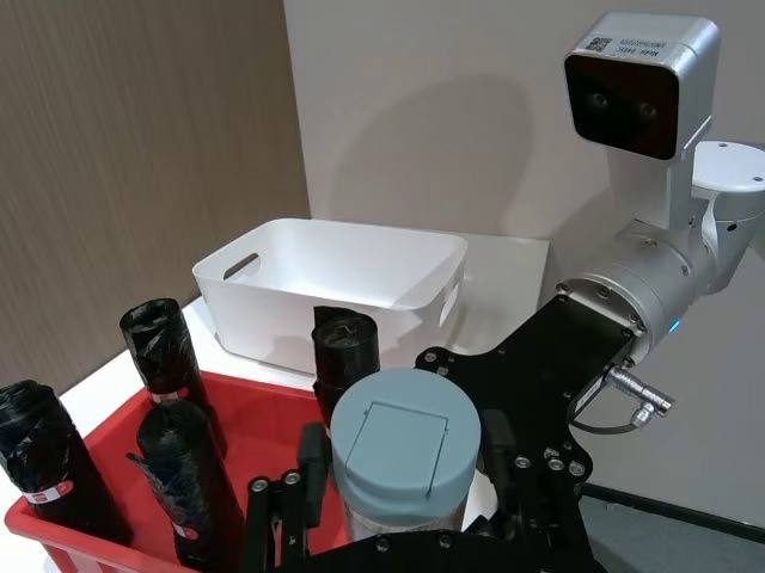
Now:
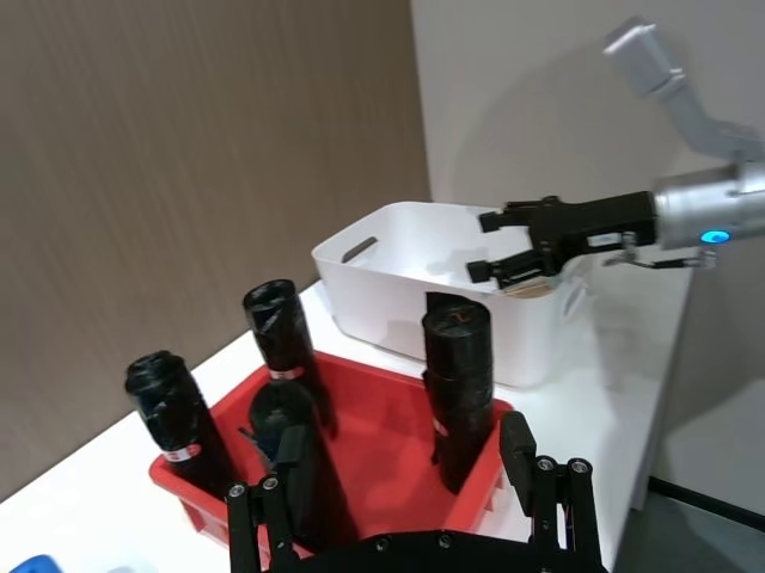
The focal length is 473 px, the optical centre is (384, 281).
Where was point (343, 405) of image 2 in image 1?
[231, 423]
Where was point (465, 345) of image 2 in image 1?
[354, 355]
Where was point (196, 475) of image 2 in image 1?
[66, 516]
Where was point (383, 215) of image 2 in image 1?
[264, 232]
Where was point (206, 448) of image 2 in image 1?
[78, 484]
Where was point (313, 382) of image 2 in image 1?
[201, 402]
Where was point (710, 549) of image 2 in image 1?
hidden
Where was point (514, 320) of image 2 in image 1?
[397, 328]
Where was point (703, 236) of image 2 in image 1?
moved
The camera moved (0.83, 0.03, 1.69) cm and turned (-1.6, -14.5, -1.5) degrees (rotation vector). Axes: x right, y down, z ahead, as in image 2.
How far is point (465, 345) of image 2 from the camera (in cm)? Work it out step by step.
Same point in image 1: (354, 355)
Lens distortion: small
Corrected for the turn = (354, 355) rotated by (1.6, 14.5, 1.5) degrees = (473, 343)
Disparity in x = 473 - 465 = 8 px, too small to triangulate
Depth by eye ~ 30.1 cm
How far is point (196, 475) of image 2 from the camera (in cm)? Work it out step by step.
Same point in image 1: (66, 516)
Lens distortion: small
Corrected for the turn = (66, 516) rotated by (1.6, 14.5, 1.5) degrees = (215, 467)
Disparity in x = 215 - 196 = 19 px
Pixels from centre = 215 - 384 = -169 px
Depth = (focal length * move right - pixels from centre * move ahead) / disparity = (473 * 0.83 - (-169) * 1.69) / 19 = (392.59 - (-285.61)) / 19 = 678.2 / 19 = 35.7 cm
